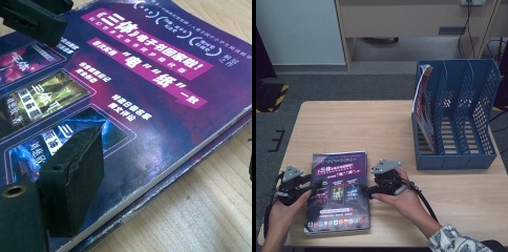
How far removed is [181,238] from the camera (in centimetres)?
11.7

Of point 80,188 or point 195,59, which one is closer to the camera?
point 80,188

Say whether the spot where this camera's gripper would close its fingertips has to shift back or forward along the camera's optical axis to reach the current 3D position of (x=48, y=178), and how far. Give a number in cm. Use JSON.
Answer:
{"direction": "back", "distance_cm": 4.2}

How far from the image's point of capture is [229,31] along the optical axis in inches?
8.59

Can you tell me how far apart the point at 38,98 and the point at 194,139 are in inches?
4.17

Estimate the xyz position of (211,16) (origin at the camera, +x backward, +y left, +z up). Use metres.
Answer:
(-0.239, -0.094, 0.121)

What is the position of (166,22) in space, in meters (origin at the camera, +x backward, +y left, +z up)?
(-0.195, -0.035, 0.090)

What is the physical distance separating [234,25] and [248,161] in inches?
6.25

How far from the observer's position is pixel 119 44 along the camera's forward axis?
186 mm

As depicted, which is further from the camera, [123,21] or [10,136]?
[123,21]

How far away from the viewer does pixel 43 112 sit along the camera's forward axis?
15.2 centimetres

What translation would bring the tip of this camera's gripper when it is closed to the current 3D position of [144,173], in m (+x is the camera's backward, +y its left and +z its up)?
(-0.006, 0.015, -0.018)

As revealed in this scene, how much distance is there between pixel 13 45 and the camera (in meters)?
0.204

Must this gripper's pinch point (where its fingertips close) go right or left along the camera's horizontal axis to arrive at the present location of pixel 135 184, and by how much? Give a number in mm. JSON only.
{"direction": "left", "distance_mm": 20}

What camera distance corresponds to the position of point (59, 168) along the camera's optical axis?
7.0cm

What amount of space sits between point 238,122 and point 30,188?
116 mm

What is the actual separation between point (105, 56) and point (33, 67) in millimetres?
54

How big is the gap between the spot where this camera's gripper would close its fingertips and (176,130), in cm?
1.9

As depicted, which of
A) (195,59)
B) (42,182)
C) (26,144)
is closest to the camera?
(42,182)

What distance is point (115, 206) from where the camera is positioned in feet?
0.358

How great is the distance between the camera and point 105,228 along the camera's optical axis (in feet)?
0.362

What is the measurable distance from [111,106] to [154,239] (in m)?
0.081

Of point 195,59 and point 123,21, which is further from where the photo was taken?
point 123,21

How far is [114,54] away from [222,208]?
0.133 meters

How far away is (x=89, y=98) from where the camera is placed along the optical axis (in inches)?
6.07

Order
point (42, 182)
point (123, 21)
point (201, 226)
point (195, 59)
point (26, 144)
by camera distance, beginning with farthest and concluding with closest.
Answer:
point (123, 21) → point (195, 59) → point (26, 144) → point (201, 226) → point (42, 182)

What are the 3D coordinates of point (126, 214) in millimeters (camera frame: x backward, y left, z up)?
(-112, -1, -43)
